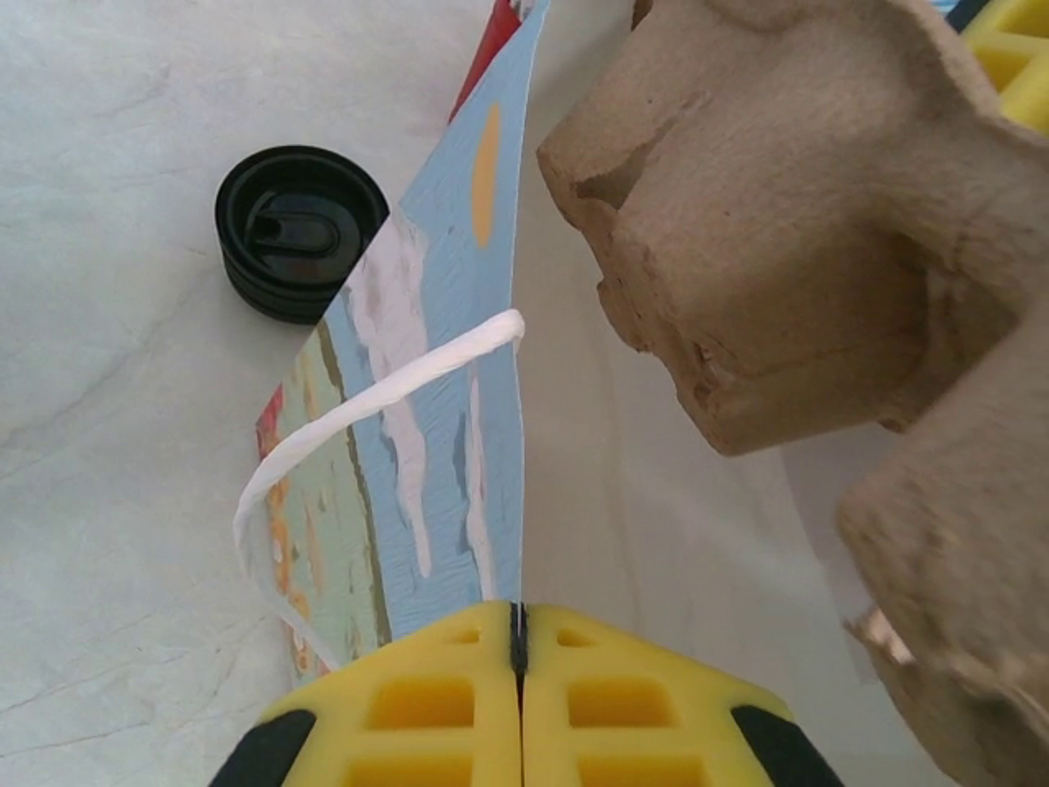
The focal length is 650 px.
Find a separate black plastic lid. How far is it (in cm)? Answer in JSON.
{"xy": [300, 212], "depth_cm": 36.1}
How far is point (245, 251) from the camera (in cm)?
32.9
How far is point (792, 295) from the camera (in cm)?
9.7
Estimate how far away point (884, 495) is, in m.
0.066
